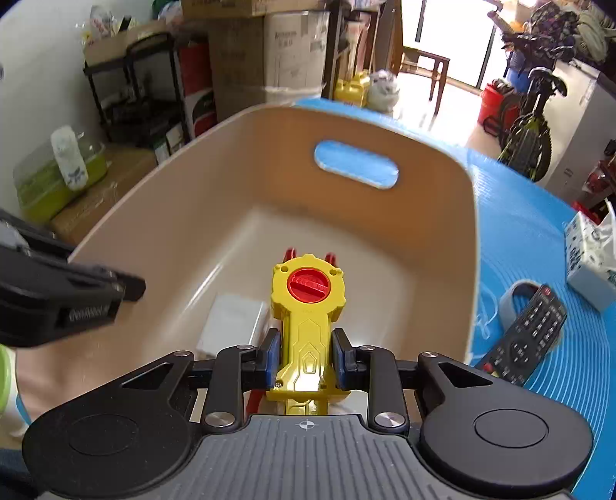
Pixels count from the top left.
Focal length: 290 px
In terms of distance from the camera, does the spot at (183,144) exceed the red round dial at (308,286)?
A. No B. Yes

B

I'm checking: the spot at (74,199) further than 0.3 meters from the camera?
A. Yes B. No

A

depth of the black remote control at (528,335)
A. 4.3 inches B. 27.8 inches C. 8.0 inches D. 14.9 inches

C

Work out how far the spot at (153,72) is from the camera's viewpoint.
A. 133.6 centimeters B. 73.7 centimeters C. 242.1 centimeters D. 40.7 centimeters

B

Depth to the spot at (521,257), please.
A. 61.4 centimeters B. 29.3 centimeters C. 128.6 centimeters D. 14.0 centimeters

B

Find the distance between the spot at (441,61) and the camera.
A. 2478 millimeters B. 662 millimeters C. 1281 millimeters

C

